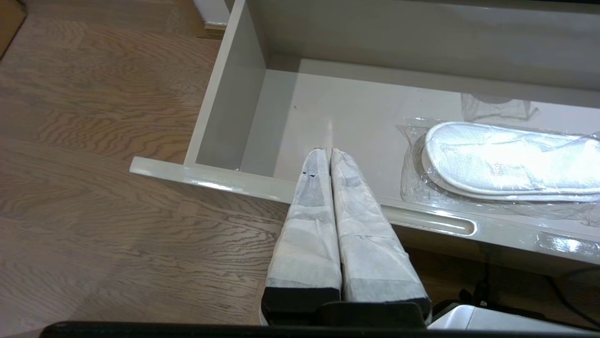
Estimate the true distance between the point at (504, 164) and the point at (584, 86). I need it in centimeters.
=> 20.7
Tell me the distance from the camera to the point at (504, 164). I need it in centimeters.
=> 45.5
For this image, determine the depth of the point at (498, 202). I need it in centimeters.
=> 46.9
I want to know how far the point at (584, 86) is from the camera. I need it in centimeters.
=> 49.6
Depth to the point at (438, 168), please. I need it in centimeters.
=> 46.2
How far back from the lens is the point at (318, 43), in centimeters?
=> 53.1
